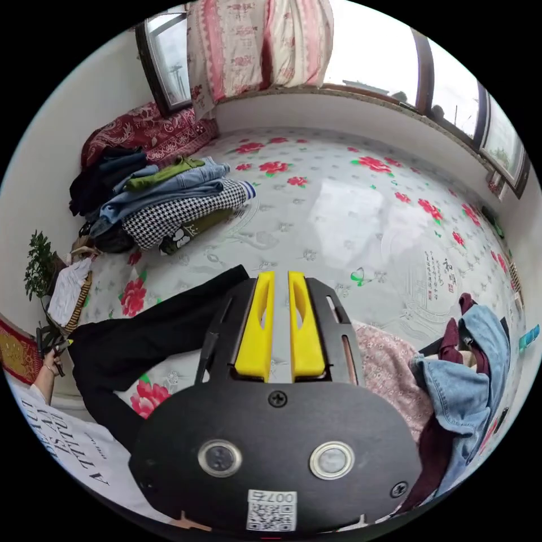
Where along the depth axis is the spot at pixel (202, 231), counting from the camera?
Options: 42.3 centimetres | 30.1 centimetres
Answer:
42.3 centimetres
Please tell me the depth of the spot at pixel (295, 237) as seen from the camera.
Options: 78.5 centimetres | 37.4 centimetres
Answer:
37.4 centimetres
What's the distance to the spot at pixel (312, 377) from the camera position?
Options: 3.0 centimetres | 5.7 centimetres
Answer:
5.7 centimetres
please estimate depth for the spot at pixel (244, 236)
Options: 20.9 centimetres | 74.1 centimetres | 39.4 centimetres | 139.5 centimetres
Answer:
39.4 centimetres
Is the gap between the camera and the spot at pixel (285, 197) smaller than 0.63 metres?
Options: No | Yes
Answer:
Yes
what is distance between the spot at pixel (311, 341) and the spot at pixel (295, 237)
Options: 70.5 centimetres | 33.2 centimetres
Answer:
33.2 centimetres
